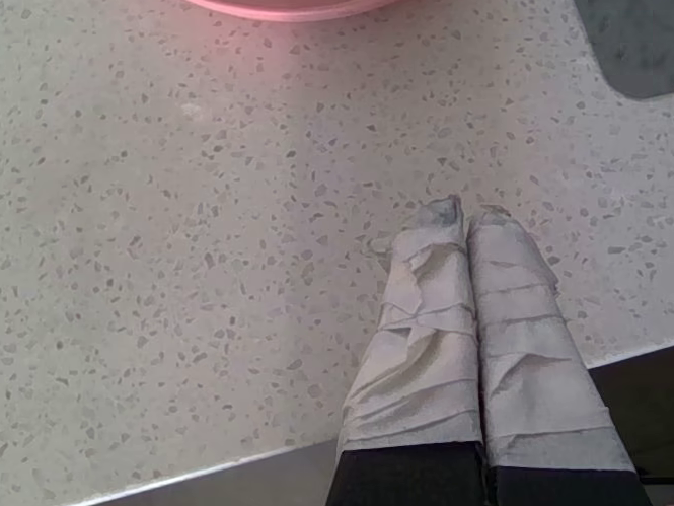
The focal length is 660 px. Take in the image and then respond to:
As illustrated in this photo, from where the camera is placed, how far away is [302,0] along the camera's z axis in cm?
28.0

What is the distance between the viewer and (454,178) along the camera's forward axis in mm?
265

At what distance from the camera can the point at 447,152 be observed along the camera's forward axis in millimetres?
268

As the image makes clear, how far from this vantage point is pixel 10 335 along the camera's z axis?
0.885 ft

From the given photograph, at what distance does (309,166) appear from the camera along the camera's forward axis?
0.899 ft

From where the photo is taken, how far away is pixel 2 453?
259mm

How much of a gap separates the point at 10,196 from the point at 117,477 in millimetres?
125

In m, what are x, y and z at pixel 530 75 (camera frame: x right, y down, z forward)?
(0.084, -0.076, 0.273)

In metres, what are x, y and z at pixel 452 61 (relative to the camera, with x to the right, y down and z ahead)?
(0.051, -0.083, 0.280)

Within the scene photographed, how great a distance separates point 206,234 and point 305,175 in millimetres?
47

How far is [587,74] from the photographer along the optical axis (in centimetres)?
27.0

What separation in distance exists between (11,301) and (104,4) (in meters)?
0.139

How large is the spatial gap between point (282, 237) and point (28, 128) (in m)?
0.123

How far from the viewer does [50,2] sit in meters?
0.312

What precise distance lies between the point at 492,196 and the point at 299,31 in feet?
0.373

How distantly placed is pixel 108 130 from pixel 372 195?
0.118 metres

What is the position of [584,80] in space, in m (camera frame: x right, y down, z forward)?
(0.106, -0.073, 0.269)

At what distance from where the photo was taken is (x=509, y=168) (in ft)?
0.864
